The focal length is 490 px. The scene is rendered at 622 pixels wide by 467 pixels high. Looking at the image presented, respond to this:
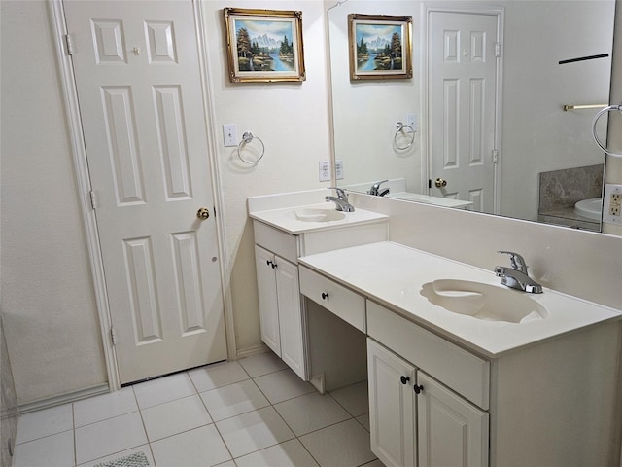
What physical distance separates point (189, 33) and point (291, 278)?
1.41 m

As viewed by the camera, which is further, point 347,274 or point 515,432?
point 347,274

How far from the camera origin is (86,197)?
2.55 m

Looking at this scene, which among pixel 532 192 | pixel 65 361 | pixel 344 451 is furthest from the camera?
pixel 65 361

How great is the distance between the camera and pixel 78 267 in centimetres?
260

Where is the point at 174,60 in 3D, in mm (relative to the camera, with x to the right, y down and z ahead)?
(-729, -920, 2635)

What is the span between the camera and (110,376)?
9.04ft

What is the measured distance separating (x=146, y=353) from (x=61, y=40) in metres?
1.70

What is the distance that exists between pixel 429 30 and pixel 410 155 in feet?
1.87

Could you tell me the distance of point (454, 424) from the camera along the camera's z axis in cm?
146

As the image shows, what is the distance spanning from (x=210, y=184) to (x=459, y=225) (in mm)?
1427

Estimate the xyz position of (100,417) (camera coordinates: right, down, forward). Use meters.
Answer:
(-1.08, 0.94, 2.53)

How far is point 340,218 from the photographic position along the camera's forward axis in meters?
2.75

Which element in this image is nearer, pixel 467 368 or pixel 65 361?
pixel 467 368

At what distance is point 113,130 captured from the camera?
257cm

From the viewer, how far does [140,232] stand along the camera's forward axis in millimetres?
2705

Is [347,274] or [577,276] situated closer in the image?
[577,276]

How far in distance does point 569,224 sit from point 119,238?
84.9 inches

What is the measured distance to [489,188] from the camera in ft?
6.37

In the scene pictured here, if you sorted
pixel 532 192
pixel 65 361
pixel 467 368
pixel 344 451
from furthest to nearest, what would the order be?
pixel 65 361 > pixel 344 451 > pixel 532 192 > pixel 467 368

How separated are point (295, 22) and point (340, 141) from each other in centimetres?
72

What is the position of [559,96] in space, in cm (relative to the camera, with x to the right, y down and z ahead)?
(82, -45, 163)

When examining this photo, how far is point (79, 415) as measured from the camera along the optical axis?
2561 mm
